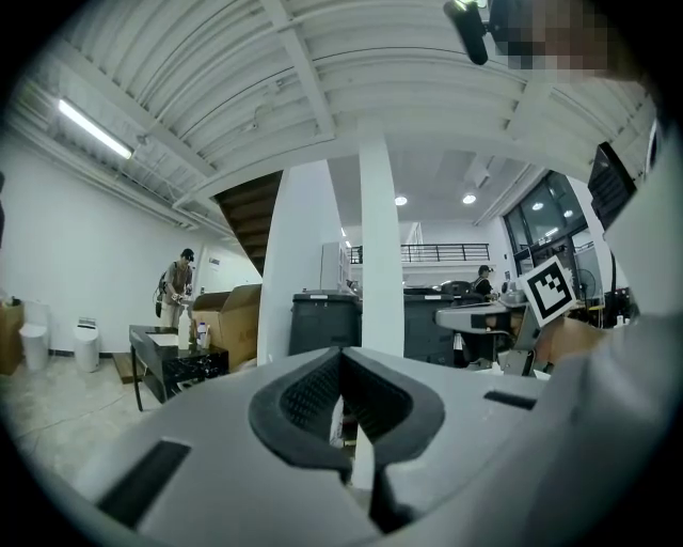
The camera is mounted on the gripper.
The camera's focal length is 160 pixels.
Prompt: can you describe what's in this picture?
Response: it's a fisheye view from a gripper in a white indoor space, with toilets, a table and a cardboard box on the left, dark bins in the middle, and a couple of people working in the background.

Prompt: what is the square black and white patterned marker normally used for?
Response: it's normally used to help a camera track position and orientation.

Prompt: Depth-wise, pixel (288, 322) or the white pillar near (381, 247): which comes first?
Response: the white pillar near (381, 247)

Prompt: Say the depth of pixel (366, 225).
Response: 0.94 metres

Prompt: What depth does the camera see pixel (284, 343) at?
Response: 1.40 metres

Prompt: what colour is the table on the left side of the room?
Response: the table is black.

